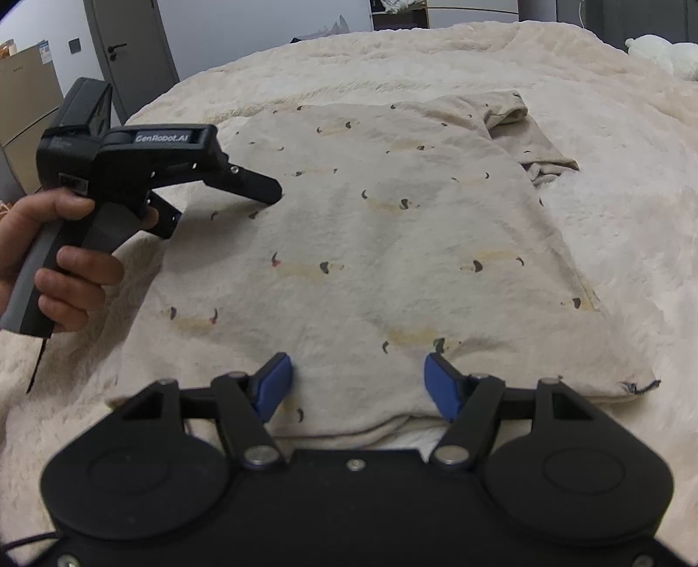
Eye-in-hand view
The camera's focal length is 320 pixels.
Compare the depth of the surface at x=292, y=52 and the surface at x=590, y=158. Which is farther? Reply in plain English. Answer: The surface at x=292, y=52 is further away.
From the camera, how far is the cream fluffy blanket seen at x=611, y=183? Reply in plain English. If it isn't there, say null. Answer: 225 millimetres, roughly.
